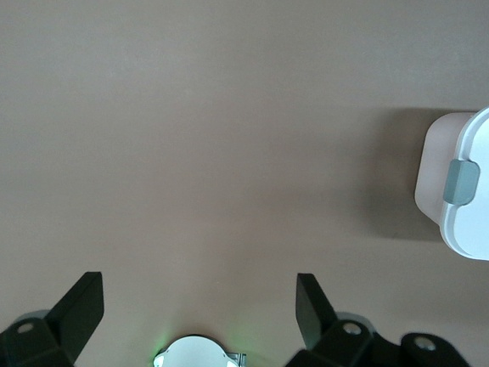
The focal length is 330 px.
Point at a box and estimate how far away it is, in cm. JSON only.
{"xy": [459, 184], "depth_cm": 46.6}
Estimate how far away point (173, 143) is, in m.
0.637
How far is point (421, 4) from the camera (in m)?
0.563
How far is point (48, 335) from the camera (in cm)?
10.1
